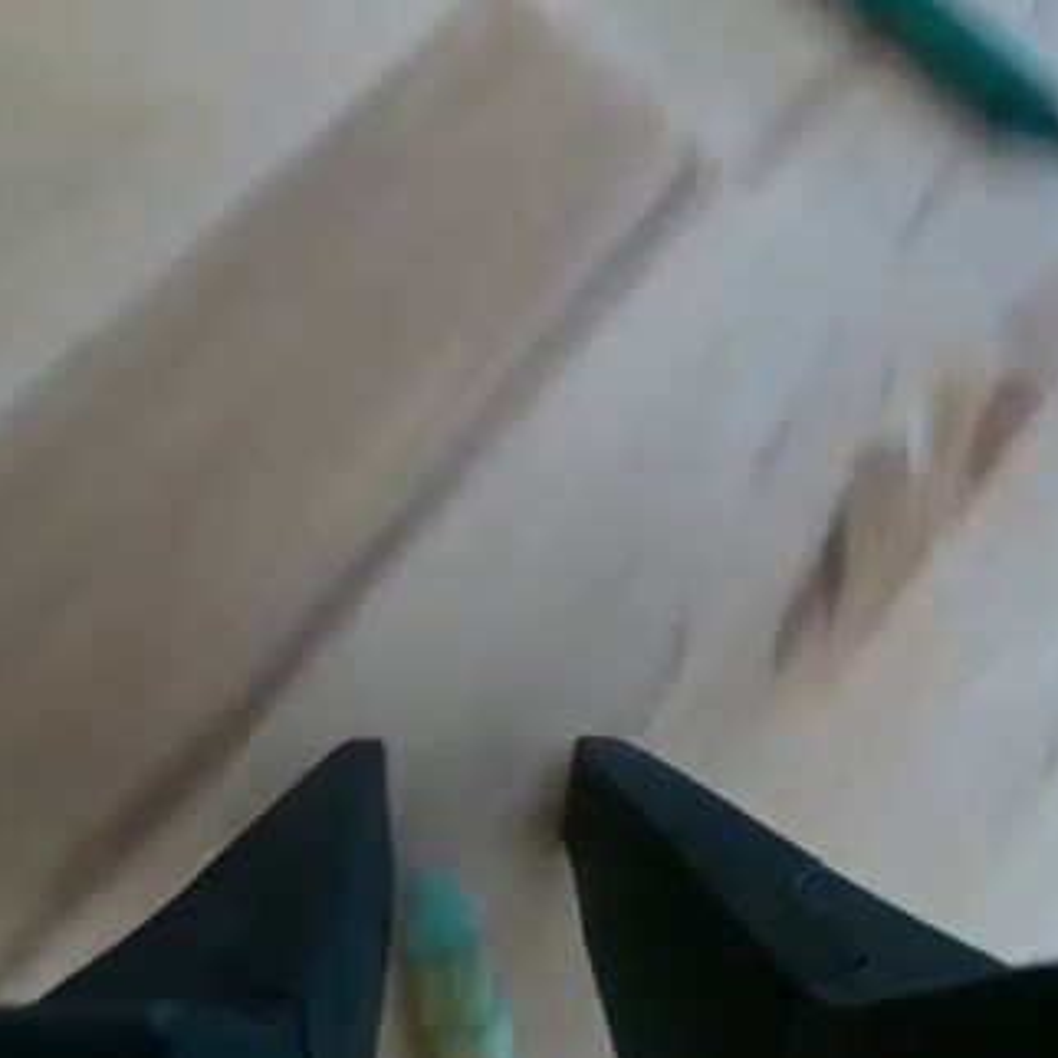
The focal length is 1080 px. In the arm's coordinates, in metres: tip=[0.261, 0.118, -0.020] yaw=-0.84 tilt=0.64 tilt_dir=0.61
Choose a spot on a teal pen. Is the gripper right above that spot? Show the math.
Teal pen: at (455, 1020)
Where the gripper would land: (481, 777)
Gap right in the picture: about -0.004 m
Gap up in the picture: about -0.024 m
Picture right, in the arm's axes = (cos(yaw), sin(yaw)) = (cos(-0.84), sin(-0.84)) = (0.667, -0.745)
Picture up, in the arm's axes = (-sin(yaw), cos(yaw)) = (0.745, 0.667)
Move = gap right * picture right + gap up * picture up = -0.004 * (0.667, -0.745) + (-0.024) * (0.745, 0.667) = (-0.021, -0.013) m
Target = tip + move = (0.261, 0.118) + (-0.021, -0.013) = (0.240, 0.105) m
Length of the move = sqrt((-0.021)^2 + (-0.013)^2) = 0.025 m
Lined up (within 0.02 m)? 0.025 >= 0.02, so no
